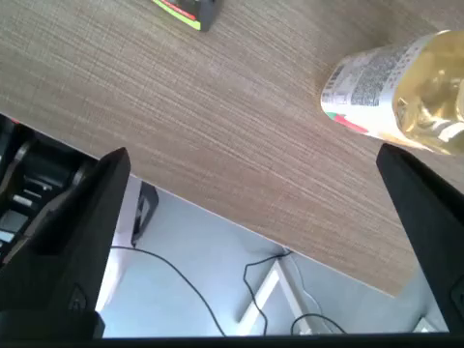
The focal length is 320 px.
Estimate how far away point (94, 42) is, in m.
0.27
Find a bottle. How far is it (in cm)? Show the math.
Location: (435, 95)
Opposite edges: (429, 35), (429, 150)
Size in the image = 150 - 35 = 115 px
True size ~ 6.4 cm
Distance = focal length * true size / size in the image = 320 * 6.4 / 115 = 17.8 cm
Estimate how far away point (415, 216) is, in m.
0.10
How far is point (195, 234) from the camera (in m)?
1.22
